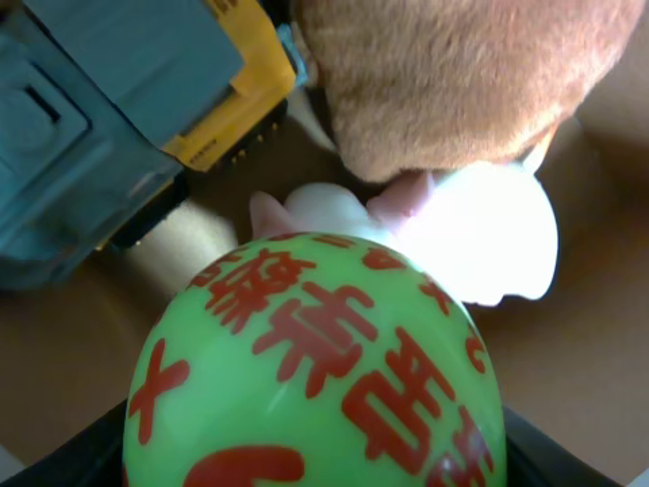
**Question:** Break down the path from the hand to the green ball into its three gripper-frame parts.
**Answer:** Right 0.1 in, then up 1.1 in, then back 1.0 in

